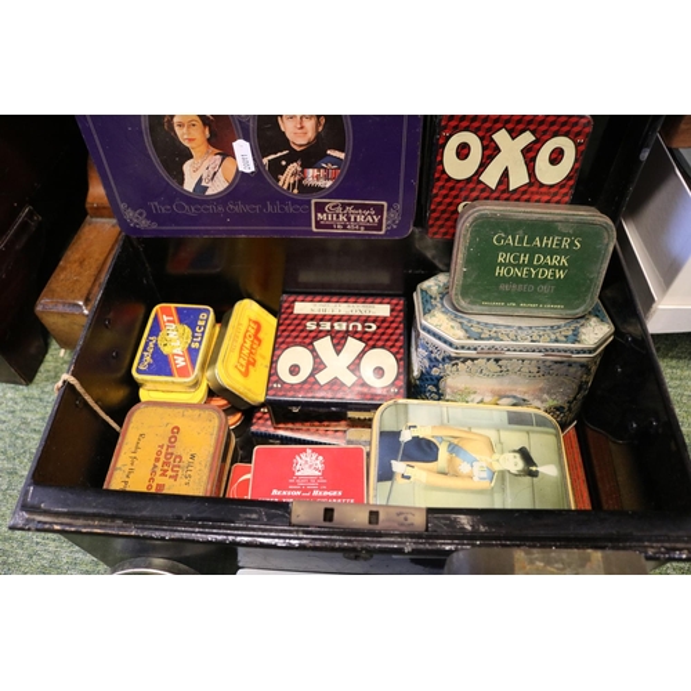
depth from camera for the teal coloured tin lid near (529,259)
[millimeters] No need to be exact.
Approximately 671 millimeters.

distance camera the rectangular hinged tin near (257,173)
[millimeters] No need to be exact.
Approximately 662 millimeters.

What distance separates the floral paisley tin lid near (506,328) from the camera? [millimeters] No need to be exact.
Approximately 686 millimeters.

Depth reading at the gold coloured tin near (467,458)? [millimeters] No need to be exact.
Approximately 673 millimeters.

How far back from the lens is pixel (583,529)? [millimeters] No need to be exact.
Approximately 569 millimeters.

From where this photo was taken, how far away is pixel (402,201)? [millimeters] No need to be exact.
Approximately 675 millimeters.

